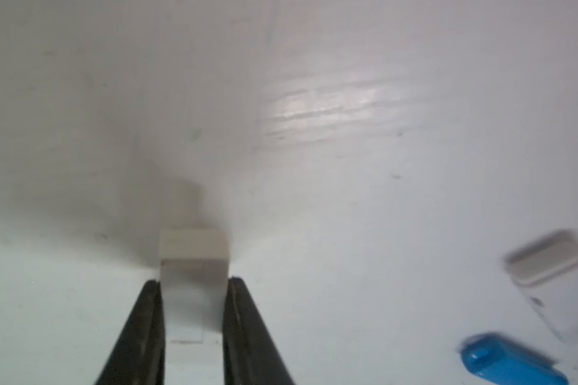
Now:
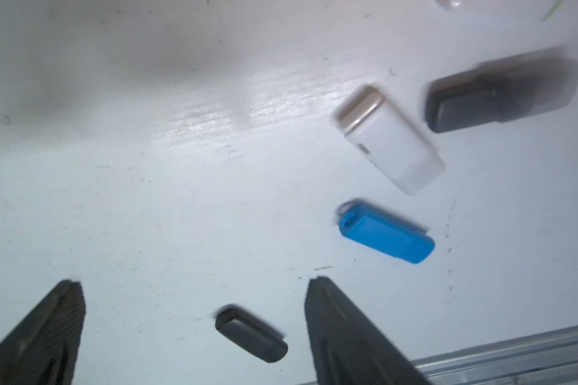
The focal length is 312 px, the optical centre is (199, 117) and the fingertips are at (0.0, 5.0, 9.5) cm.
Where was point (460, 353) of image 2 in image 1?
out of view
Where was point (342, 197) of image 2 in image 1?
[476, 329]
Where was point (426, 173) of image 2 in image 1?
out of view
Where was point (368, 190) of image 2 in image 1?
[511, 327]
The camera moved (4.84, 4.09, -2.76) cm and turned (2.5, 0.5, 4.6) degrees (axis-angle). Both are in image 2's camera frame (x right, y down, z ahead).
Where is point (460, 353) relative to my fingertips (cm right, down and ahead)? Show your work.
In image 1: out of view, so can't triangulate
Depth ≈ 22.5 cm
Right of the camera ≈ 18.9 cm
Down from the camera ≈ 16.1 cm
Offset = (right, down, depth) - fingertips = (18.9, 16.1, 22.5) - (0.0, 5.0, 9.5) = (18.9, 11.1, 13.0) cm
If I closed now, would that point be between the fingertips? no
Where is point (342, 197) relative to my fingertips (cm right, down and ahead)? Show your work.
In image 1: (476, 329)
Lens distortion: small
With the camera's turn undone = (476, 329) rotated by (-2.5, -0.5, -4.6) degrees = (496, 324)
Shift in x = 496 - 342 = 154 px
Pixels from centre = 496 - 199 = 297 px
Depth = (focal length × move right - pixels from centre × move ahead) / shift = (312 × 4.84 - 297 × (-2.76)) / 154 = (1510.08 - (-819.72)) / 154 = 2329.8 / 154 = 15.1 cm
Right of the camera ≈ 6.9 cm
Down from the camera ≈ 3.6 cm
Offset = (right, down, depth) - fingertips = (6.9, 3.6, 15.1) - (0.0, 5.0, 9.5) = (6.9, -1.4, 5.6) cm
If I closed now, would that point be between the fingertips? no
